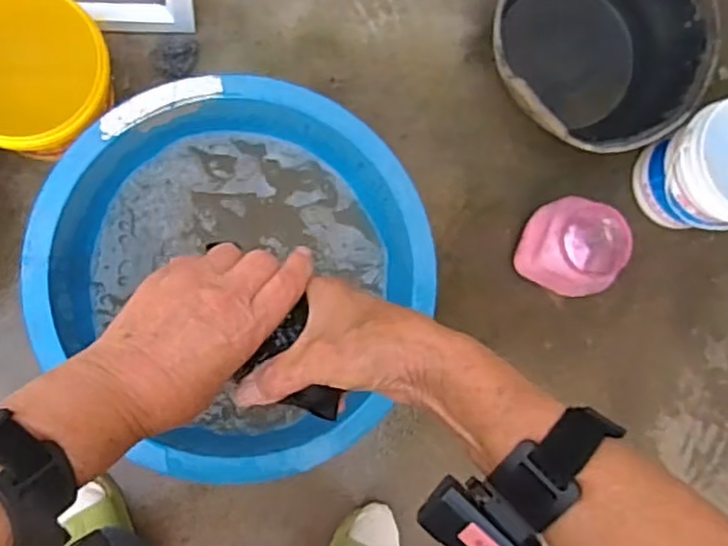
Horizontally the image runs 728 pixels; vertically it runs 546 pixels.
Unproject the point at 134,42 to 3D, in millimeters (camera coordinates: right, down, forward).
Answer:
(-370, -371, 1079)

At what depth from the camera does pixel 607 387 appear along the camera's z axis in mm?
1225

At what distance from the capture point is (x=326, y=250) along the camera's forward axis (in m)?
1.084

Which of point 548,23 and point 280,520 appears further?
point 548,23

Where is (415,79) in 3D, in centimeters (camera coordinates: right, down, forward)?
(8.8, -33.3, 118.3)

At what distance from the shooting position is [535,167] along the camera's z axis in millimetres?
1245

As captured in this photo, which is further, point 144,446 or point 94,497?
point 94,497

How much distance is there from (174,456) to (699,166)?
92.1cm

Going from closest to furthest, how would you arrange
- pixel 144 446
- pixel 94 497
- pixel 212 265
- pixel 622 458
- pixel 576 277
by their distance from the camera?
pixel 622 458, pixel 212 265, pixel 144 446, pixel 94 497, pixel 576 277

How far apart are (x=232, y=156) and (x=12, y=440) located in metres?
0.824

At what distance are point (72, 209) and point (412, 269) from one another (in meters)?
0.494

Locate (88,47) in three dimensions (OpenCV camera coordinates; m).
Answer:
(-0.380, -0.310, 0.917)

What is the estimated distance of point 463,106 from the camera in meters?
1.187

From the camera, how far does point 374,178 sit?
1.025 m

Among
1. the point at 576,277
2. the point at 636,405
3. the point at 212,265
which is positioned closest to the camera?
the point at 212,265

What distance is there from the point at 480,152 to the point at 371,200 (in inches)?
10.39

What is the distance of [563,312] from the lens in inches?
48.26

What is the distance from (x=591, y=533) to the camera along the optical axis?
0.319m

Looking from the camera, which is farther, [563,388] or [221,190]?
[563,388]

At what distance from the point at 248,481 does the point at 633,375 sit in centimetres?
71.0

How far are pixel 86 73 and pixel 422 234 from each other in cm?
52.9

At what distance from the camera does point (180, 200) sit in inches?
41.16

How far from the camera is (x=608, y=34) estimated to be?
125.9 centimetres
